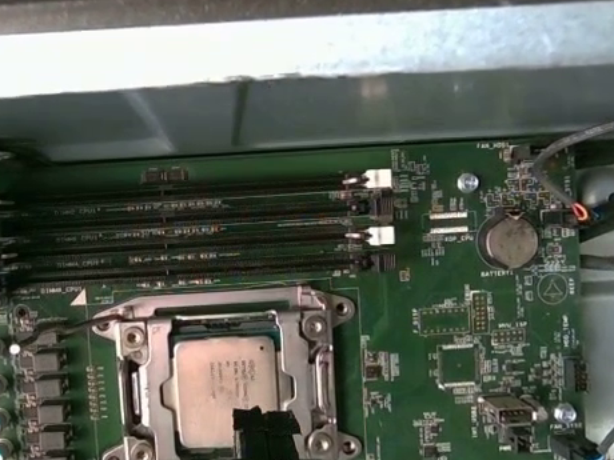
**Let's figure out how wide the coin battery is.**
Close to 2.3cm.

**Along the viewing direction, how far away is the coin battery?**
It's 20.2cm away.

**Estimate the distance that separates the coin battery at column 507, row 243 and the socket at column 227, row 375.**
That's roughly 11.9cm.

